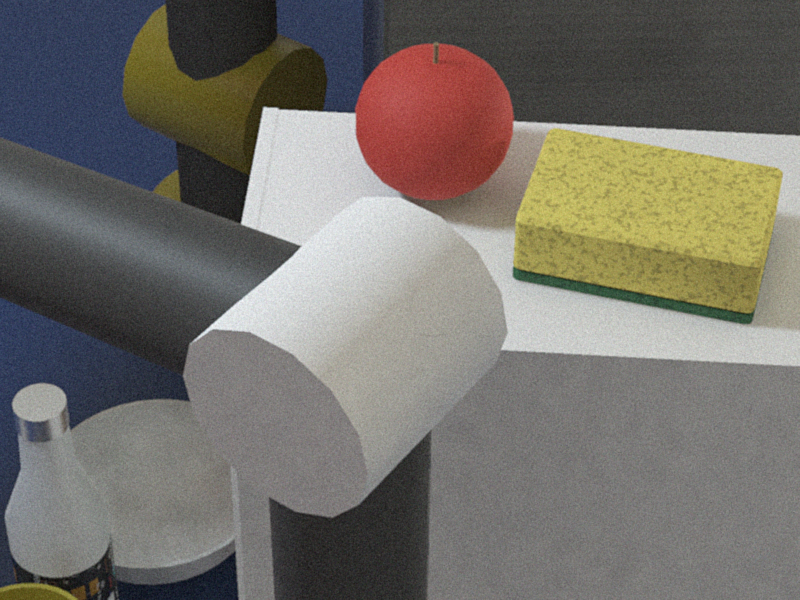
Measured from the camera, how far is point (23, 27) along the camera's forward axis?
181.0cm

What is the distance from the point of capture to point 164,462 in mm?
1406

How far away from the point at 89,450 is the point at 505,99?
556 millimetres

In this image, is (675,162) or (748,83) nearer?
(675,162)

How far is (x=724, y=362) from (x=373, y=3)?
1.808 feet

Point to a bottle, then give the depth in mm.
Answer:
(57,505), 1172 mm

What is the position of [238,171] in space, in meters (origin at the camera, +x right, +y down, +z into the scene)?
(-0.119, -0.095, 1.505)

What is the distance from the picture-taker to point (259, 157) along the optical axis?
0.984m

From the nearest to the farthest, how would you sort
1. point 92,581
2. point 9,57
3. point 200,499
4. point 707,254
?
point 707,254 → point 92,581 → point 200,499 → point 9,57

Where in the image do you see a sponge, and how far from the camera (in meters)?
[647, 225], 0.894 meters

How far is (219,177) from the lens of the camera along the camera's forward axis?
150.8cm

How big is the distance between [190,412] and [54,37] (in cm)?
53.3

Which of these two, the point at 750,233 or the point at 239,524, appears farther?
the point at 239,524

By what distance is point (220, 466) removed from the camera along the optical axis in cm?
139.6

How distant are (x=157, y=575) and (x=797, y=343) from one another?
0.542 m

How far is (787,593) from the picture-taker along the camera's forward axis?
0.985 meters

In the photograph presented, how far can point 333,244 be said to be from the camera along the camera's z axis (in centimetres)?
57.9

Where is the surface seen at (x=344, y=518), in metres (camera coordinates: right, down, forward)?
(-0.016, 0.064, 0.600)

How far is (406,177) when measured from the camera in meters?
0.930
